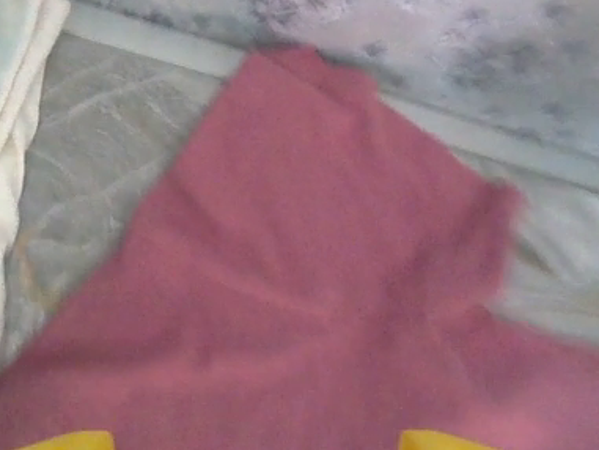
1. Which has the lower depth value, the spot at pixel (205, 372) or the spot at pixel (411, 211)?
spot at pixel (205, 372)
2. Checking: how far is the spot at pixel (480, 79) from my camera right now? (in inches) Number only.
13.5
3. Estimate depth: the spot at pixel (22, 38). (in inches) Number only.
10.3
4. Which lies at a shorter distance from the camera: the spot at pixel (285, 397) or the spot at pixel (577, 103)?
spot at pixel (285, 397)
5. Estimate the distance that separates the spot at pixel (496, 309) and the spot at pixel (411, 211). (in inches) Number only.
2.6
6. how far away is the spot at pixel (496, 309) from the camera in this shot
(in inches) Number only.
13.0
